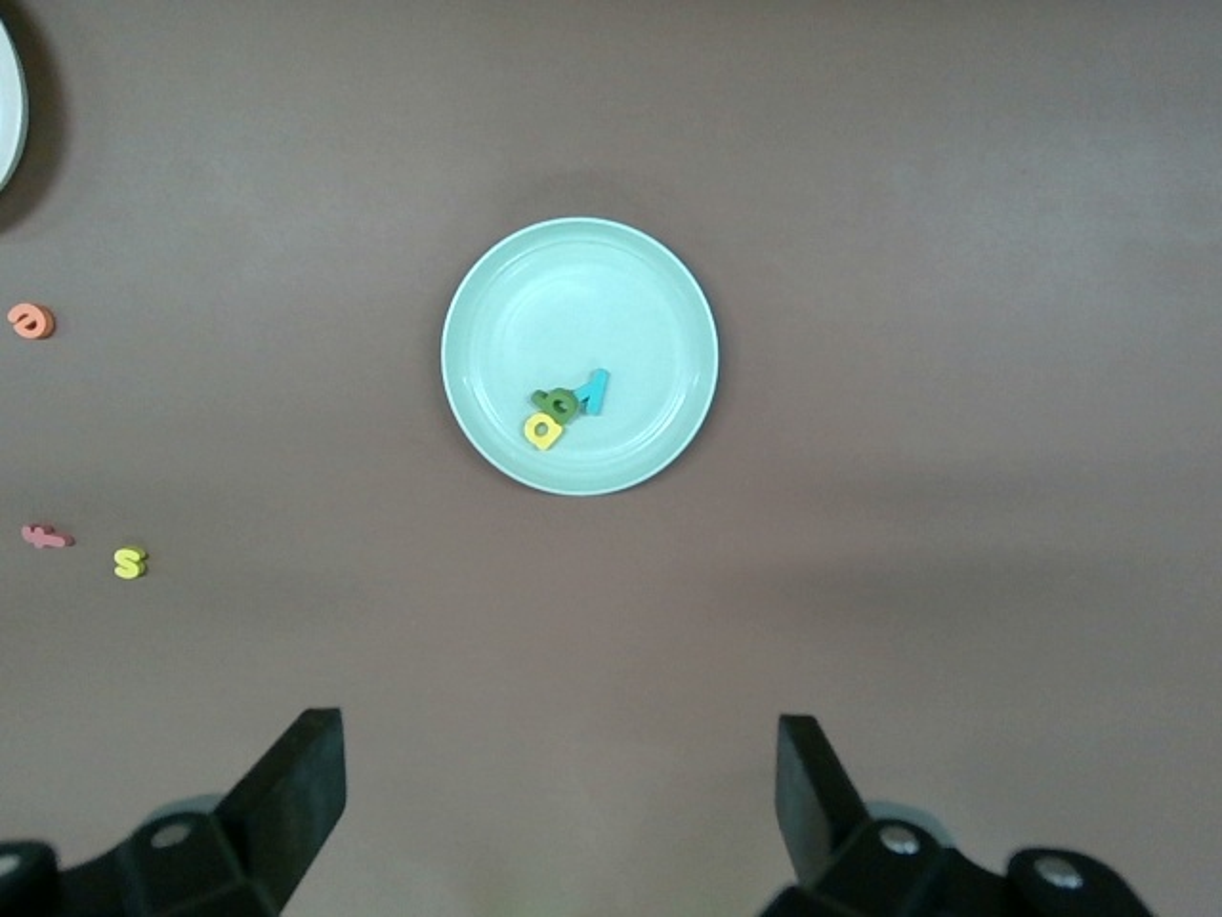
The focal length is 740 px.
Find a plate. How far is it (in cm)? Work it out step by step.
Position in the image: (575, 297)
Edge pixels: (579, 218), (579, 493)
Apparent span = 493 − 218 = 275 px
Real span ≈ 19.7 cm
Depth = focal length × real span ÷ apparent span = 740 × 19.7 ÷ 275 = 53.0 cm
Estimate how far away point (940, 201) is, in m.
0.530
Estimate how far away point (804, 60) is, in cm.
51.1
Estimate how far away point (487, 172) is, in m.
0.527
